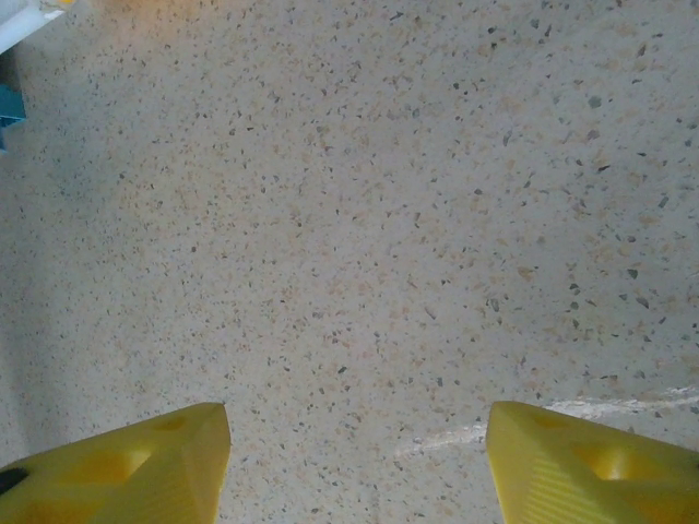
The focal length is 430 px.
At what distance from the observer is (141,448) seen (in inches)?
2.76

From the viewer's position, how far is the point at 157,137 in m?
0.244

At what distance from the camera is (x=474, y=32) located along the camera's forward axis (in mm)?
153

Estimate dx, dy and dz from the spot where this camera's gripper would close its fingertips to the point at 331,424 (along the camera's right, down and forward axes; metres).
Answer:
(-0.011, 0.044, 0.120)

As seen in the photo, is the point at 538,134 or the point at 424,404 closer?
the point at 538,134

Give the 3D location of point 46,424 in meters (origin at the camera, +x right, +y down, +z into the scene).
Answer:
(-0.268, 0.139, 0.372)

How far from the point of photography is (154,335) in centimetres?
27.4

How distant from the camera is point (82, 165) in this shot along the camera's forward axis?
28.5 cm

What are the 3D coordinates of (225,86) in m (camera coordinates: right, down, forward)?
(-0.063, -0.090, 0.214)

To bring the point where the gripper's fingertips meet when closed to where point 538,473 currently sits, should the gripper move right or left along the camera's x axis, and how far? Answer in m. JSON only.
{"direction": "right", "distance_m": 0.030}

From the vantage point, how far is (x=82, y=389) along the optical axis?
0.331 metres

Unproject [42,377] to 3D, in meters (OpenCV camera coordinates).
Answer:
(-0.264, 0.095, 0.361)

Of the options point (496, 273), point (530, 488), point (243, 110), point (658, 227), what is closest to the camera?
point (530, 488)

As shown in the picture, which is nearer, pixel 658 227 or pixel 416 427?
pixel 658 227

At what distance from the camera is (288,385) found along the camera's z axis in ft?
0.734

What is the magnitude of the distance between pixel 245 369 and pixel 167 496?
177mm

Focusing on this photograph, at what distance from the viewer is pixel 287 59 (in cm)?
19.4

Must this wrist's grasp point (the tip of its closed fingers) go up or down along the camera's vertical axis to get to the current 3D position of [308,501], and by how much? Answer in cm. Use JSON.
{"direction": "down", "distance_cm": 9.2}

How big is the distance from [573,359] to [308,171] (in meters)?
0.134

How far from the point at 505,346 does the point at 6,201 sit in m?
0.395

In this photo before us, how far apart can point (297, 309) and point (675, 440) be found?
0.157m

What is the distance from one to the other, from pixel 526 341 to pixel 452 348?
0.029 m

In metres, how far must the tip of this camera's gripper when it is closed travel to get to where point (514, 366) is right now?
0.095

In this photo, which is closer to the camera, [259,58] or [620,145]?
[620,145]

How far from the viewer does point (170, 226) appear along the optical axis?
0.250 metres

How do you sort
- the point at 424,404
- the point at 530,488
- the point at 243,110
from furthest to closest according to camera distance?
the point at 243,110 > the point at 424,404 > the point at 530,488

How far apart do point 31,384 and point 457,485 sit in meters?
0.380
